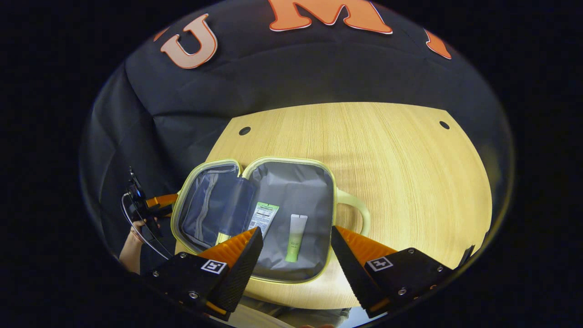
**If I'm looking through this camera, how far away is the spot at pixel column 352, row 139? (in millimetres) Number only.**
417

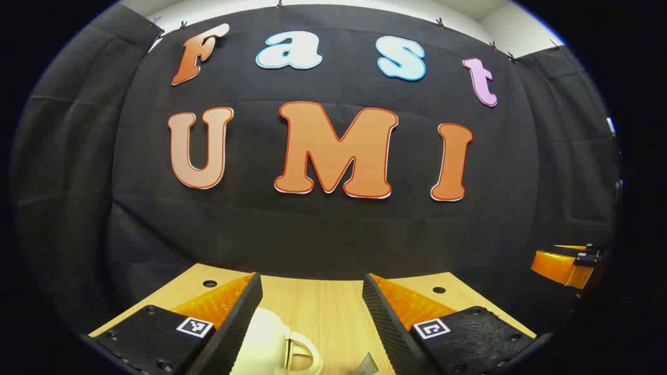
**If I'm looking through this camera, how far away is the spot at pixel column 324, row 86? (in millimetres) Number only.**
578

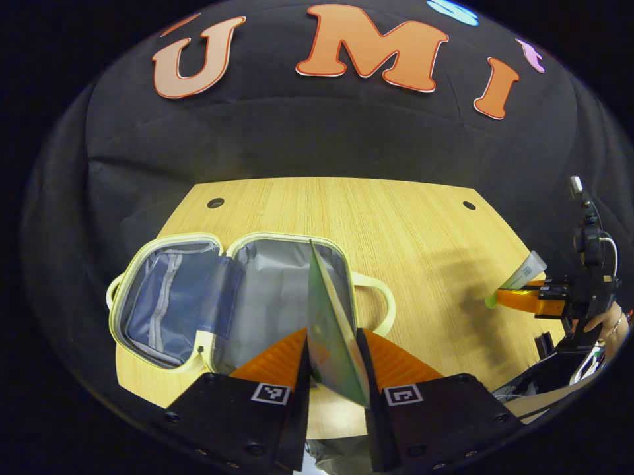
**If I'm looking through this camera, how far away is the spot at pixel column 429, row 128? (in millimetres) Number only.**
485

